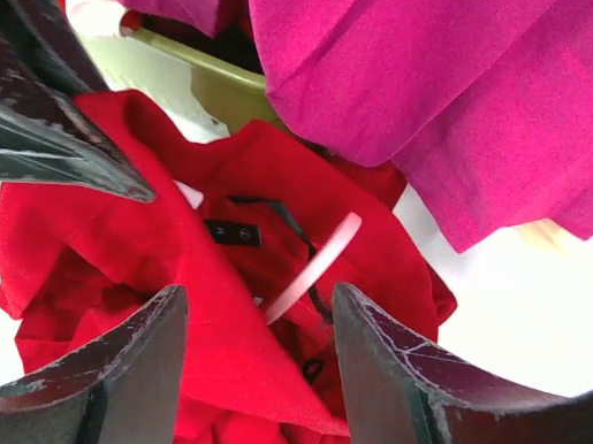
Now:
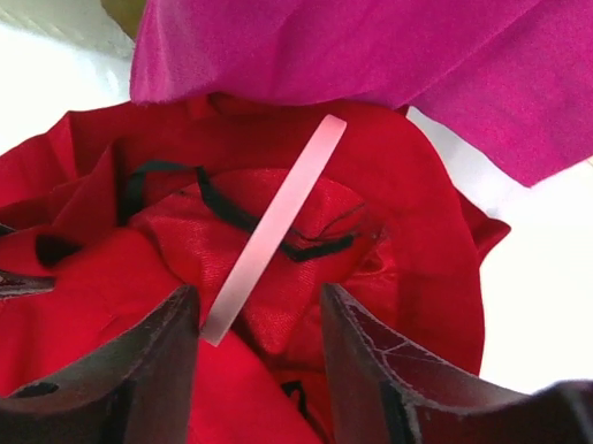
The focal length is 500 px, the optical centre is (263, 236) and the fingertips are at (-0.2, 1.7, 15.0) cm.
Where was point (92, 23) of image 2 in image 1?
[186, 98]
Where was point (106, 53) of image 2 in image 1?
[193, 121]
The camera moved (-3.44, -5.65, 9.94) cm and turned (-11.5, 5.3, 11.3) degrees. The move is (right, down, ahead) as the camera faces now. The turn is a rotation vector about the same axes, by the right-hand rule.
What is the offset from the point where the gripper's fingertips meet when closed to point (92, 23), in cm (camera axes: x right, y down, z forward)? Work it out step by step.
Same point in image 1: (186, 98)
Lens distortion: small, but the point shifts too little to triangulate reliably
Depth ≈ 26.4 cm
Right of the camera ≈ -9.1 cm
Down from the camera ≈ -11.4 cm
Offset = (right, down, depth) − fingertips = (-9.1, -11.4, 26.4) − (-0.2, 1.7, 15.0) = (-8.9, -13.1, 11.4) cm
Between the fingers? no
